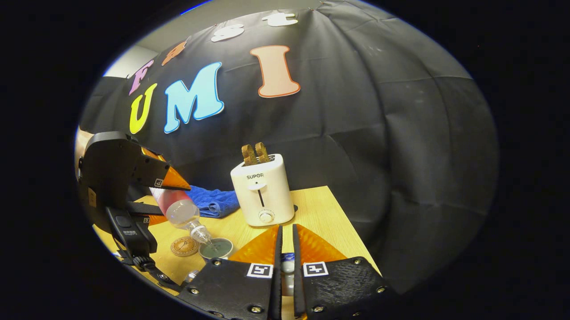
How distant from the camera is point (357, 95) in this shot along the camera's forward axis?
1.298 feet

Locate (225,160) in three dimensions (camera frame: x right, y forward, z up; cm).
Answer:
(-23.1, 51.3, 1.5)

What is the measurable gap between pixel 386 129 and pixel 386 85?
6.32 inches

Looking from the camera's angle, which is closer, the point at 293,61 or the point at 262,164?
the point at 262,164

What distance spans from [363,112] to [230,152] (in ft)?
1.649

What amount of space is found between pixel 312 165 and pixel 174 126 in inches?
24.54

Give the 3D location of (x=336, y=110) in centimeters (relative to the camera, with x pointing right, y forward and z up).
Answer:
(18.4, 45.4, 21.6)

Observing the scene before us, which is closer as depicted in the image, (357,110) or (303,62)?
(357,110)

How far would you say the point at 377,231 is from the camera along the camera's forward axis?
410 mm

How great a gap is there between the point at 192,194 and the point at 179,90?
55.2cm

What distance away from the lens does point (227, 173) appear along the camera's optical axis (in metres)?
0.526

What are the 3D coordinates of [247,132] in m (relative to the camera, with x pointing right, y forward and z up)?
(-0.136, 0.495, 0.132)

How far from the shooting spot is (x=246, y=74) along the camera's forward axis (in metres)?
0.442

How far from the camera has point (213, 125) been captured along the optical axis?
47.8 centimetres

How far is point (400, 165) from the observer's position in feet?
1.009

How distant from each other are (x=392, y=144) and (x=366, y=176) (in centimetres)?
16.0

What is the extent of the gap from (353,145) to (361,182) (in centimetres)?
15.3

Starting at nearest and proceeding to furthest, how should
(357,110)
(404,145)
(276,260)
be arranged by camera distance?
(276,260) → (404,145) → (357,110)

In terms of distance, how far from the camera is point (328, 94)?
45.6 cm

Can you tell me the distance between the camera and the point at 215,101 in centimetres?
45.0

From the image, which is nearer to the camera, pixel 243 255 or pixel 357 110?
pixel 243 255

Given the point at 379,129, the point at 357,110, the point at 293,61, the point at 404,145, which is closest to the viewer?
the point at 404,145

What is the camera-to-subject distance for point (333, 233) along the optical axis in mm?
238
